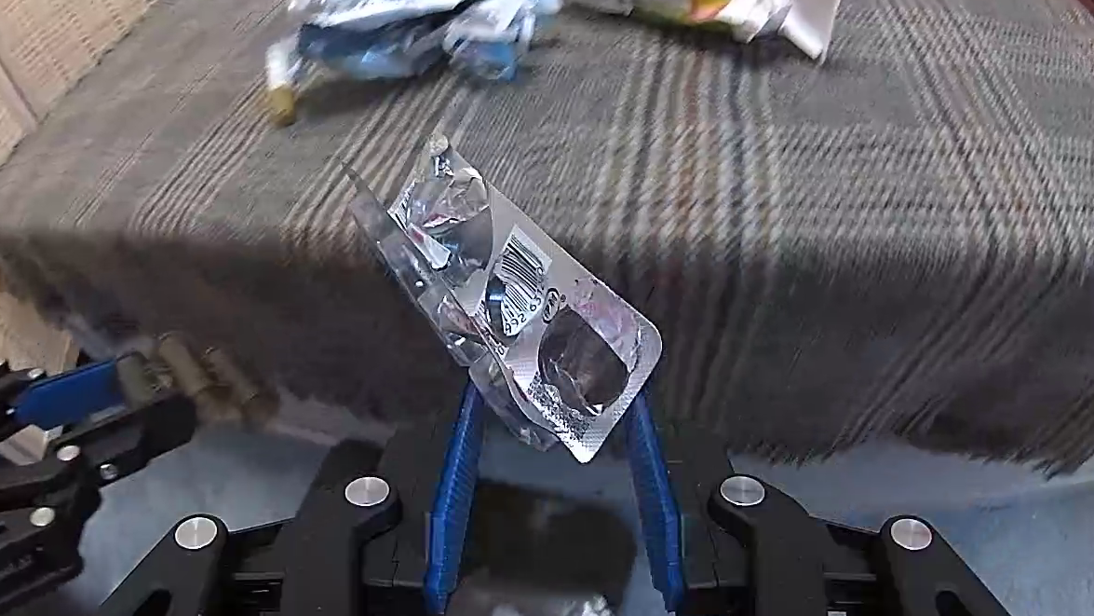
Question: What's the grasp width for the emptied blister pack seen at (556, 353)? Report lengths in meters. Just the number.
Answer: 0.032

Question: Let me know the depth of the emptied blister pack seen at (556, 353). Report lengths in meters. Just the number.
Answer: 0.110

